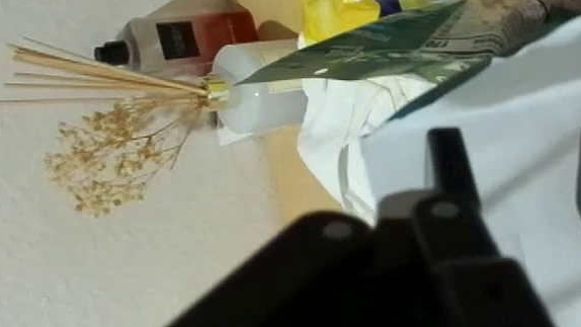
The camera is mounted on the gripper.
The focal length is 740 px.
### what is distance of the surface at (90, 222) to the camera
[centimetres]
about 68.6 centimetres

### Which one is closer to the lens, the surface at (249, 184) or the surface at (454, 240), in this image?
the surface at (454, 240)

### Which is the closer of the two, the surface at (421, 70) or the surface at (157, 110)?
the surface at (421, 70)

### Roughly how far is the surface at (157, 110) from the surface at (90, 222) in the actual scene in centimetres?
about 13.2 centimetres

